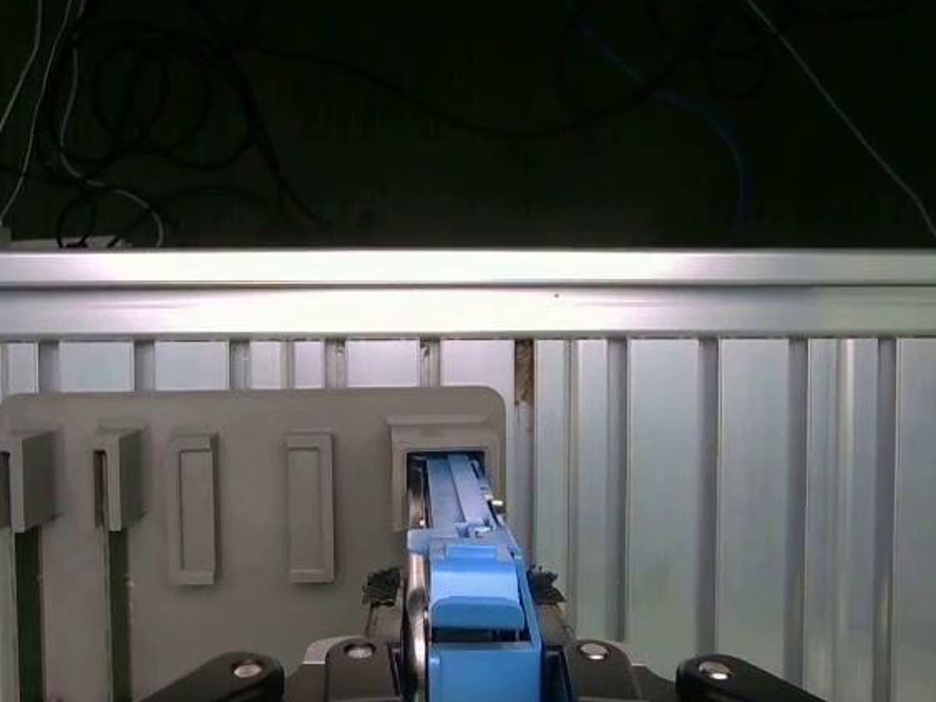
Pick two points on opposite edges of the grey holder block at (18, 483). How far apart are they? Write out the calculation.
True size ≈ 3.6 cm
Opposite edges: (17, 436), (20, 532)
Size in pixels = √((20 − 17)² + (532 − 436)²) = 96 px
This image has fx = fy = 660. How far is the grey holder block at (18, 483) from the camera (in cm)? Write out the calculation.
Depth = focal length × true size / size in pixels = 660 × 3.6 / 96 = 24.8 cm
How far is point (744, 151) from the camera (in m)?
1.12
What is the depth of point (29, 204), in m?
1.09
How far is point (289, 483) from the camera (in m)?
0.26
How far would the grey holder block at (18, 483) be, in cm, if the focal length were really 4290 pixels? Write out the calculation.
Depth = focal length × true size / size in pixels = 4290 × 3.6 / 96 = 160.9 cm
